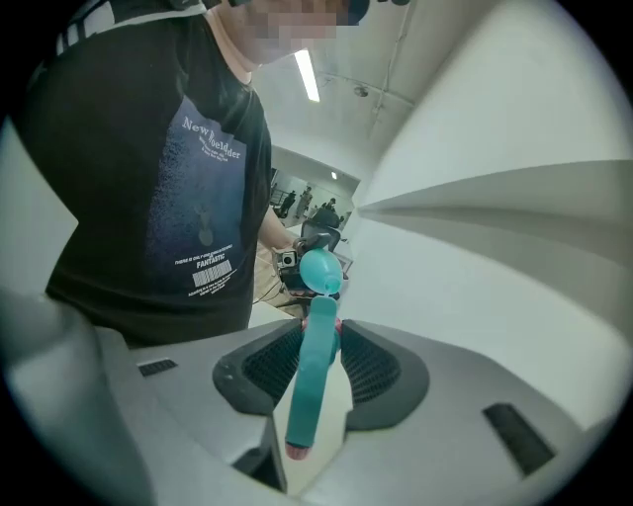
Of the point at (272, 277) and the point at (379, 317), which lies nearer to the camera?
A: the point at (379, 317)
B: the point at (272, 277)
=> A: the point at (379, 317)
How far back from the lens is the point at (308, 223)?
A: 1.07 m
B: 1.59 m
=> B: 1.59 m
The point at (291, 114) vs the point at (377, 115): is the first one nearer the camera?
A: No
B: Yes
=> A: No
